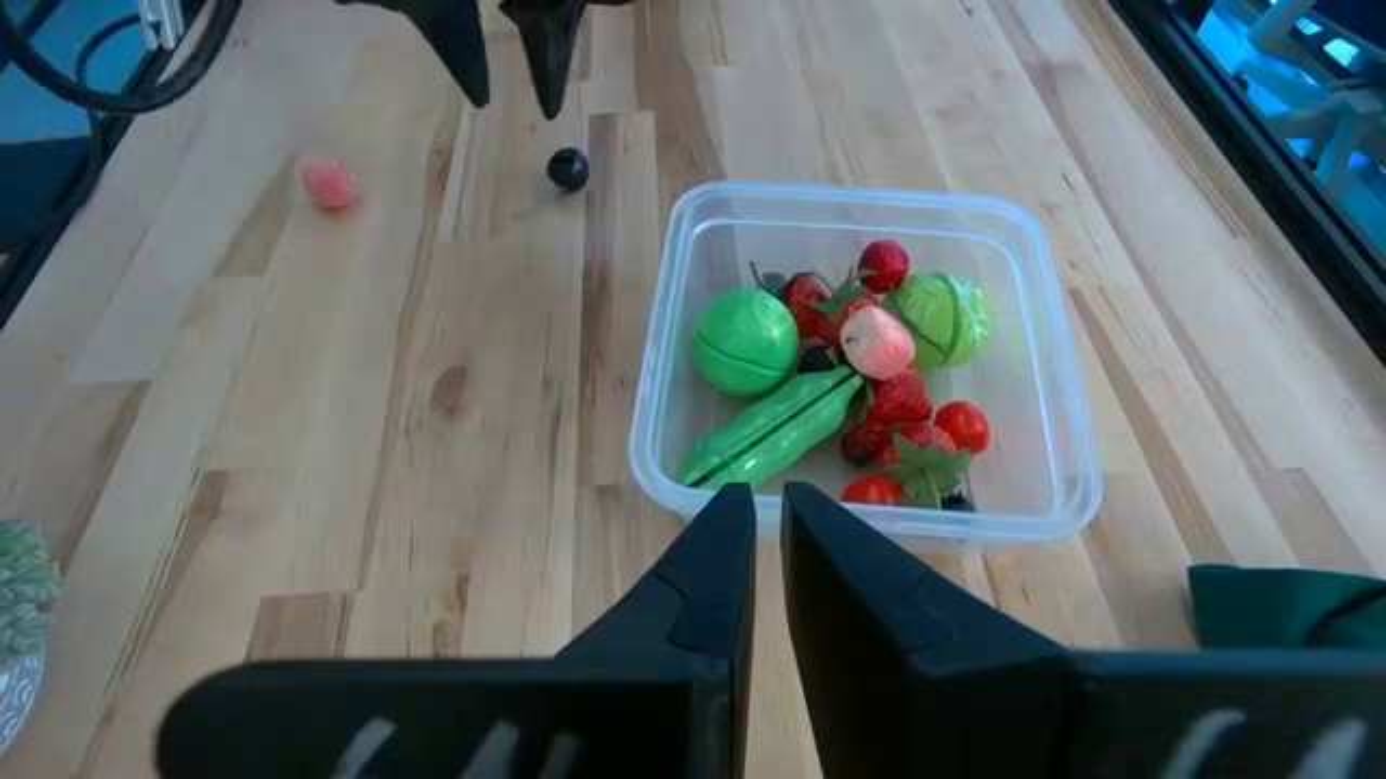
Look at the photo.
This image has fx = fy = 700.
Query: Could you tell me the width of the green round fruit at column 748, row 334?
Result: Around 5.4 cm.
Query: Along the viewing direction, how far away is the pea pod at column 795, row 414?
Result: Around 33.8 cm.
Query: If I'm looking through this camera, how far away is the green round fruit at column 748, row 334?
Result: Around 35.9 cm.
